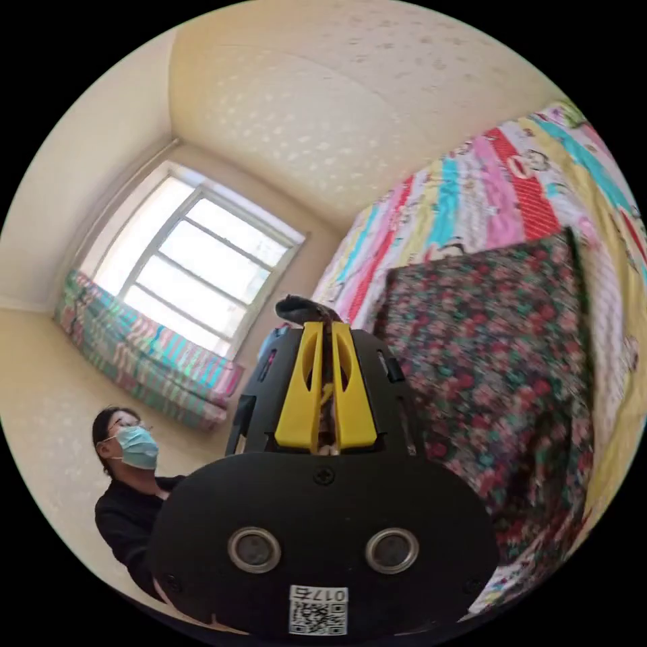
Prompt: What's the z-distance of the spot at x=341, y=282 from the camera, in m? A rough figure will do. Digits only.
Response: 1.12

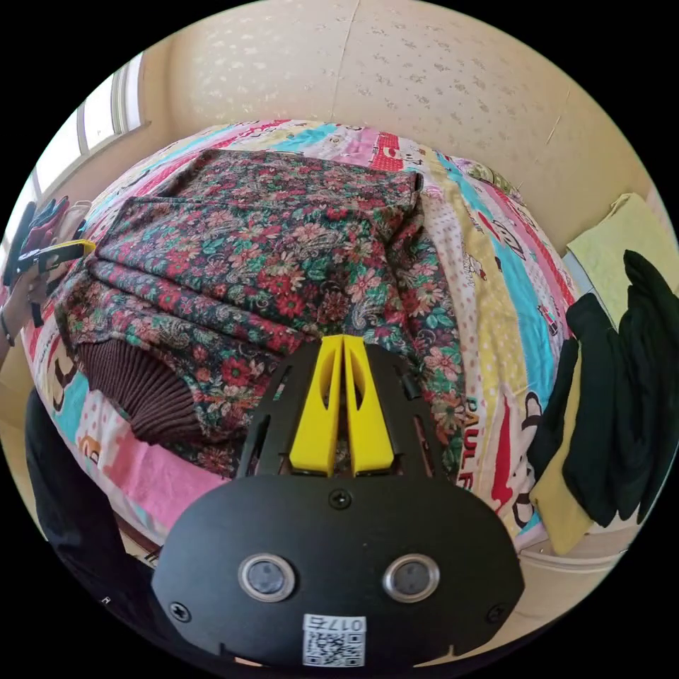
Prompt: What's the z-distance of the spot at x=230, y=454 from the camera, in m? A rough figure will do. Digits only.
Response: 0.13

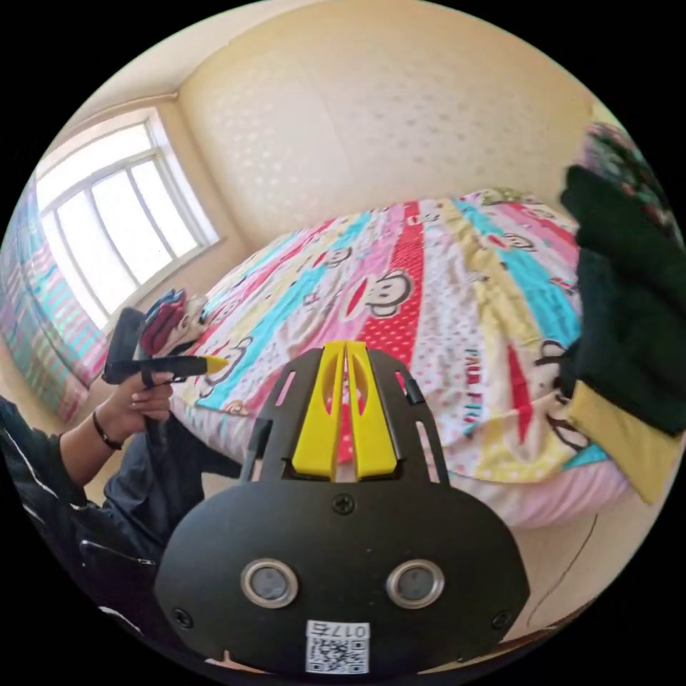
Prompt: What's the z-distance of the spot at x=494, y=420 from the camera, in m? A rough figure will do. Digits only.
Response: 0.19

